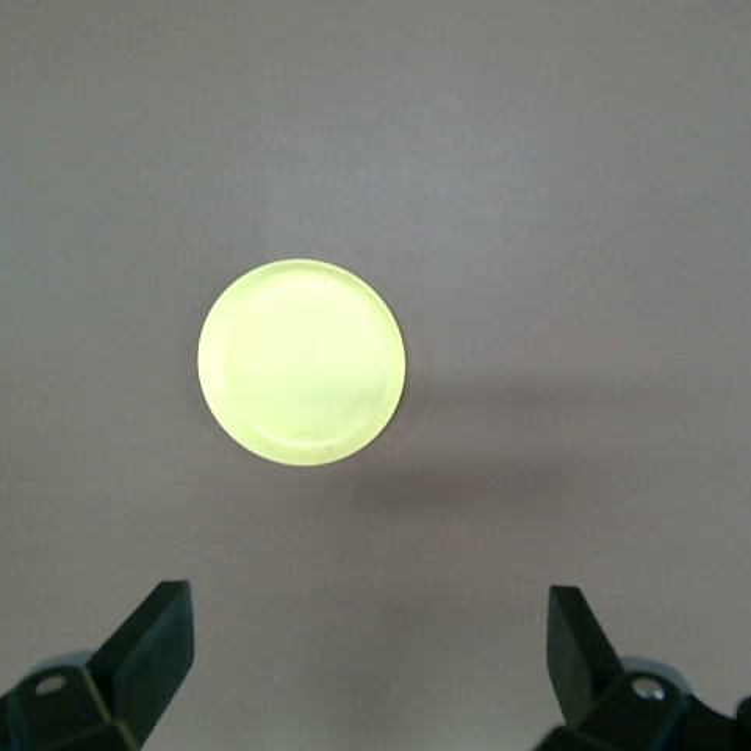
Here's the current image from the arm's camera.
Input: In the gripper frame, what is the left/right and up/down move toward the yellow plate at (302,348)?
A) right: 8.9cm and up: 4.1cm B) right: 8.9cm and down: 4.1cm C) left: 8.9cm and up: 4.1cm D) left: 8.9cm and down: 4.1cm
Output: C)
Input: The yellow plate: still ahead of the fingertips after they advance 26cm in the direction they face?
A) Yes B) No
Output: A)
